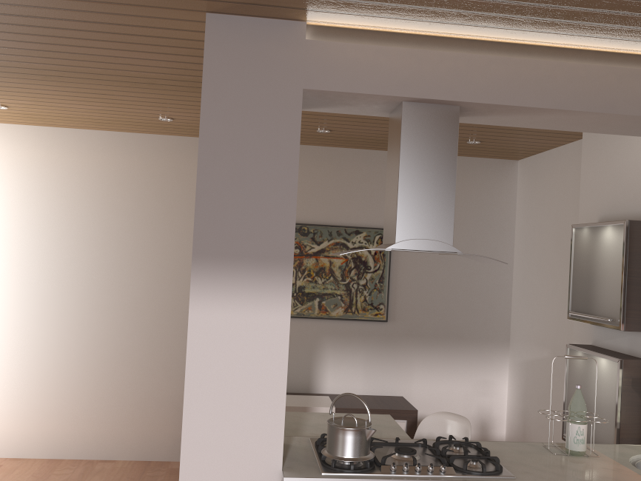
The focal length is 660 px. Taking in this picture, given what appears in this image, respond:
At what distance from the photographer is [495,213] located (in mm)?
5768

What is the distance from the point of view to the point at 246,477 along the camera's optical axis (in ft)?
8.47

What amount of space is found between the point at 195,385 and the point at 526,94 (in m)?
1.80

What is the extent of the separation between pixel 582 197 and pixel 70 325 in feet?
13.2

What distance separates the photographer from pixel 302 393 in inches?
217

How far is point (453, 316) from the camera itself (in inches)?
225

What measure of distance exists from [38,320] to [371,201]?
2.92m

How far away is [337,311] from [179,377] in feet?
4.66

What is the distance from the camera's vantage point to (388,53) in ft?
8.78

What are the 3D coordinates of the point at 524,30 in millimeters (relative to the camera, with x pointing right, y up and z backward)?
(809, 833, -2613)

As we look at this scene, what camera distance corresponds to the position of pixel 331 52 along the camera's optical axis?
2.65m

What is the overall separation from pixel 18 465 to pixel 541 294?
432 centimetres

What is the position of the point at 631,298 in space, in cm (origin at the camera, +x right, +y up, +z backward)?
(167, -31, -355)

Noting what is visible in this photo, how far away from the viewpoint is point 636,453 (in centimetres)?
313

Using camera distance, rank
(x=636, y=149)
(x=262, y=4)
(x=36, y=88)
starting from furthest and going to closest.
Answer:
(x=36, y=88) > (x=636, y=149) > (x=262, y=4)

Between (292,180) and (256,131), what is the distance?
0.79ft

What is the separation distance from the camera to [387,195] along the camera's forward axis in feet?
9.66

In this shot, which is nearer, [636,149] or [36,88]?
[636,149]

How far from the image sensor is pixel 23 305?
5306mm

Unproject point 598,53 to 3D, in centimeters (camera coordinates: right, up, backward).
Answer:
(118, 80, -281)

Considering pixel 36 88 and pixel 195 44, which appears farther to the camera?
pixel 36 88

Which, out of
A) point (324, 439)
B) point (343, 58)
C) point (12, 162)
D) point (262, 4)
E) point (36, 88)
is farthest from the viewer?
point (12, 162)

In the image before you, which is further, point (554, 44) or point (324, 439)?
point (324, 439)
